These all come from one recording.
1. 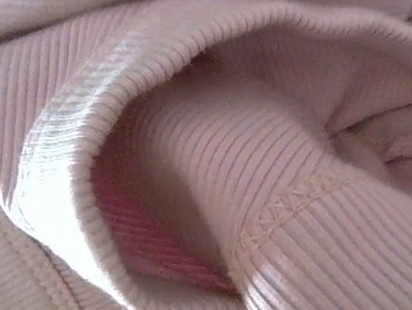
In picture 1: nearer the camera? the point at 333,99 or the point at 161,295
the point at 161,295
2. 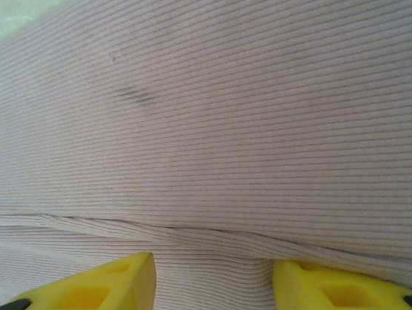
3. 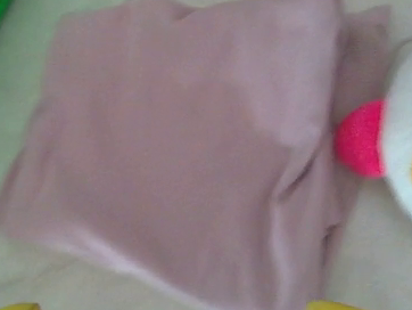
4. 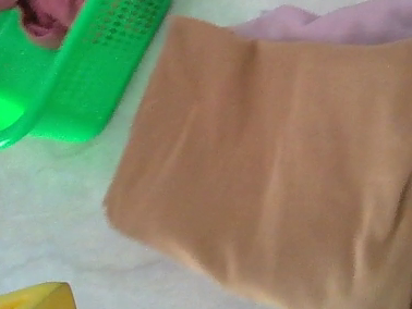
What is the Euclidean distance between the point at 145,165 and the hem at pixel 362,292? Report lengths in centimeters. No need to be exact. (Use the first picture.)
~4 cm
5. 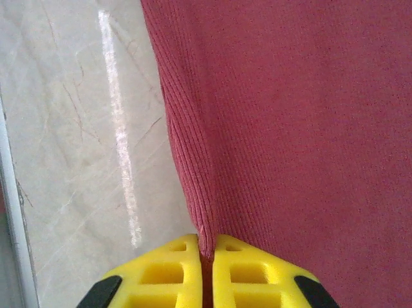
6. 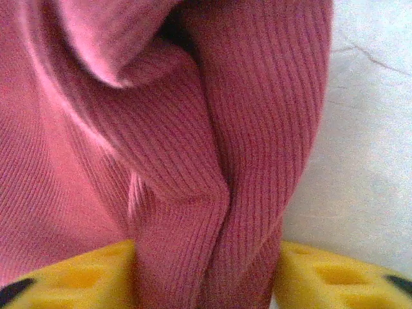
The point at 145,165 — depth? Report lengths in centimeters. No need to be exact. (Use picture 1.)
~8 cm
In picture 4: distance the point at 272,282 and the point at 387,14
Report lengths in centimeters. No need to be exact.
~17 cm
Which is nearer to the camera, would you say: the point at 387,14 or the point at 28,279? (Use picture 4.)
the point at 387,14
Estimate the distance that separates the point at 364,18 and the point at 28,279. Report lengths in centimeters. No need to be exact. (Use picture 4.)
~39 cm
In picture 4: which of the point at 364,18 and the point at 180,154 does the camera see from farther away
the point at 180,154
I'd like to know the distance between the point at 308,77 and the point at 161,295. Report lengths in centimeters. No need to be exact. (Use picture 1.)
~5 cm
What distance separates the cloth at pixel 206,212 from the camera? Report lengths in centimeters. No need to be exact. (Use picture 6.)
~7 cm
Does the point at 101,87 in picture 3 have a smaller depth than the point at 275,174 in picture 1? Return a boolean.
false
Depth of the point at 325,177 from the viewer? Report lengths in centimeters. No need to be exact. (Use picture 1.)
~7 cm
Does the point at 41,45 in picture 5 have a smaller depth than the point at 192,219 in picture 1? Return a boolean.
false
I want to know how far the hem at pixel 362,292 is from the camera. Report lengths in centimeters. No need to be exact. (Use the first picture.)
~6 cm
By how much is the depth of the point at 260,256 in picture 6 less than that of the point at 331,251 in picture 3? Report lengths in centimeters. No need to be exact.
18 cm
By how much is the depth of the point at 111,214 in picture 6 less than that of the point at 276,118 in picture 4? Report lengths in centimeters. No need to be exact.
17 cm
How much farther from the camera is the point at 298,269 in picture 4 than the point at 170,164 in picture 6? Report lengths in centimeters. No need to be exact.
16 cm
